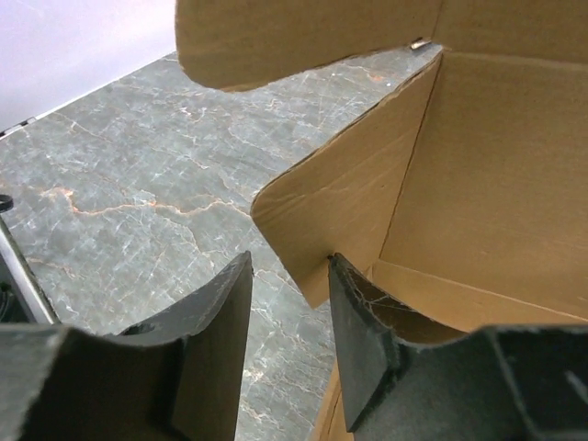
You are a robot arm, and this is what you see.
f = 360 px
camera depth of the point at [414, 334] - 3 in
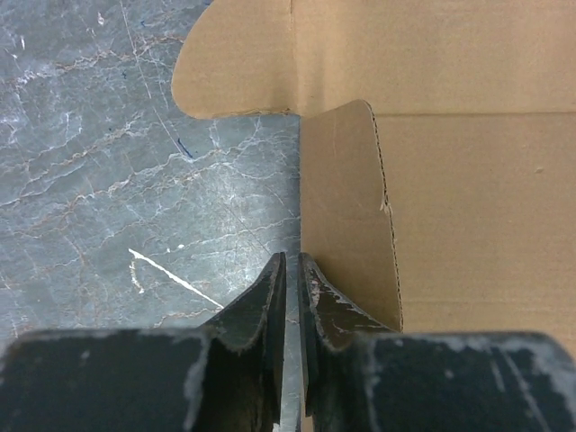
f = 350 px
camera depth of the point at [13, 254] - 7 in
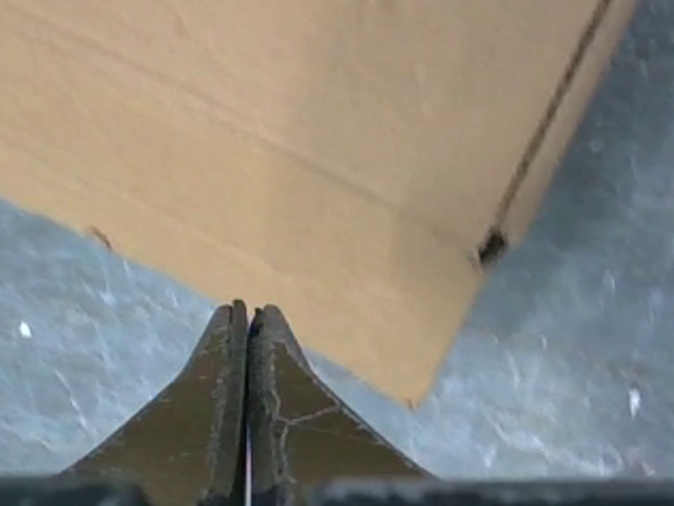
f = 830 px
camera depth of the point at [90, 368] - 12 in
